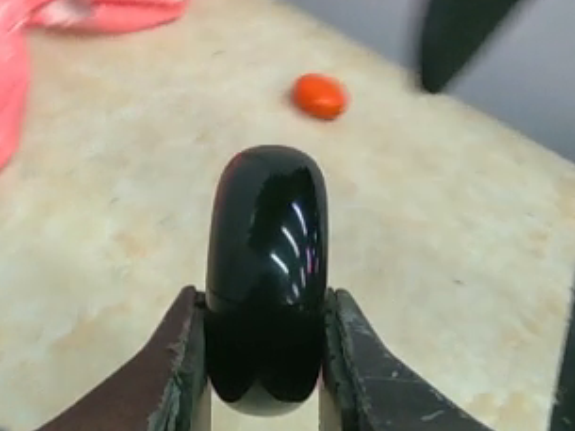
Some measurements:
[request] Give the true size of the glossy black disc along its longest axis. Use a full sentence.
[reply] The longest measurement of the glossy black disc is around 46 millimeters.
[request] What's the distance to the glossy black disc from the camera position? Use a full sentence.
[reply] The z-distance from the camera to the glossy black disc is 120 millimeters.
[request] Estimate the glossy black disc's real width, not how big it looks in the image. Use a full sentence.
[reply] Side to side, the width of the glossy black disc is about 20 millimeters.
